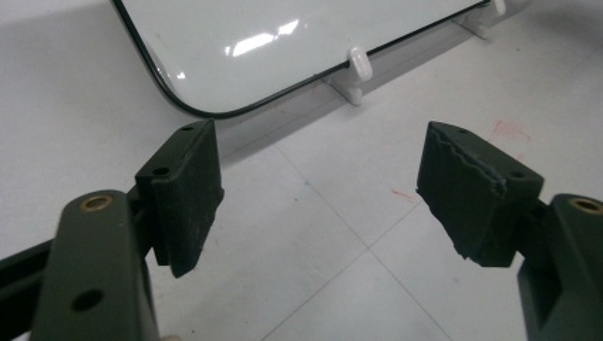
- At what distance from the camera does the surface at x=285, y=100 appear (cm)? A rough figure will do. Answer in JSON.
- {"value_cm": 22}
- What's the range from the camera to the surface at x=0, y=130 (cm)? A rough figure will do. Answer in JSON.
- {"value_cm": 18}
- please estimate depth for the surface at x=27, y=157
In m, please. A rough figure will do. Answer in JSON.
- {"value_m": 0.17}
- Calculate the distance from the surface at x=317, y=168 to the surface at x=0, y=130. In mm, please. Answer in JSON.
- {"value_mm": 186}
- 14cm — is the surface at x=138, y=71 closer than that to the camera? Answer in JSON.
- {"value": false}
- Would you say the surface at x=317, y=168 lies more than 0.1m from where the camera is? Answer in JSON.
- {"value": true}
